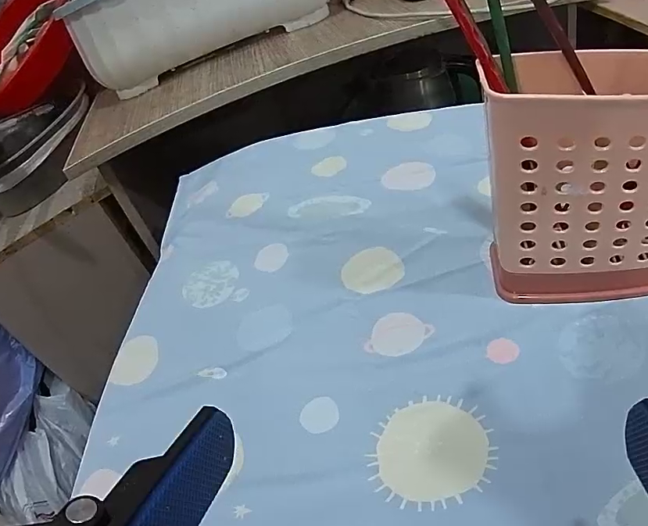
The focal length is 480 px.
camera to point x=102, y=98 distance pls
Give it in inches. ~28.0 inches
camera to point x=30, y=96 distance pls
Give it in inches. ~26.1 inches
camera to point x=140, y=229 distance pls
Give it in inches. ~27.4 inches
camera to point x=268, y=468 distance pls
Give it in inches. ~10.6 inches
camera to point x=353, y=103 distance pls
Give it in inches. ~33.8 inches
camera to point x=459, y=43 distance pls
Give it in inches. ~29.2 inches
